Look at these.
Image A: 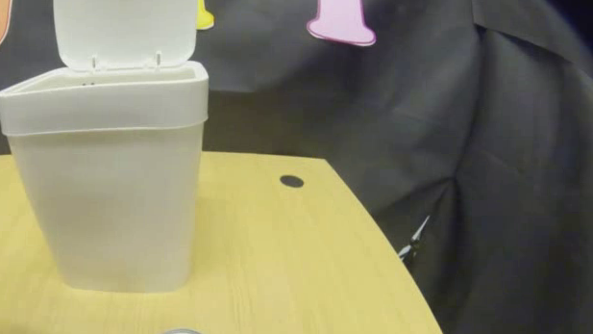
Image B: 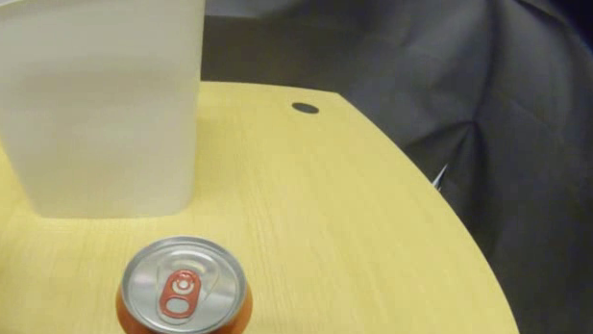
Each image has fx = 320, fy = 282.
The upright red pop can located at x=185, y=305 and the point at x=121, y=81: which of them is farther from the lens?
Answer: the point at x=121, y=81
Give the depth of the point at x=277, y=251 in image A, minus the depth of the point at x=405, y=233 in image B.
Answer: 117 millimeters
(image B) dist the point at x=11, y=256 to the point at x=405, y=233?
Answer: 422 millimeters
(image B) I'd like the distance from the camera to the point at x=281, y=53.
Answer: 658 millimeters
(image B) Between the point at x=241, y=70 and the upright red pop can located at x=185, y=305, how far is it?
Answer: 646 millimeters
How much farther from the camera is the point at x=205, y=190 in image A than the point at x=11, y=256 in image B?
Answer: 405 millimeters
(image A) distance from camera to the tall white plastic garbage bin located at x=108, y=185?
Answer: 243 millimeters
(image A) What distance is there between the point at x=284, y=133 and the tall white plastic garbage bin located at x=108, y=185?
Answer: 563 millimeters
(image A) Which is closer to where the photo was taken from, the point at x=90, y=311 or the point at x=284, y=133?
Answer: the point at x=90, y=311
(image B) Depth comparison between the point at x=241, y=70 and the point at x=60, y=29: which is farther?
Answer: the point at x=241, y=70
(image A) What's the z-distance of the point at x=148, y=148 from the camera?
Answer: 244 millimeters
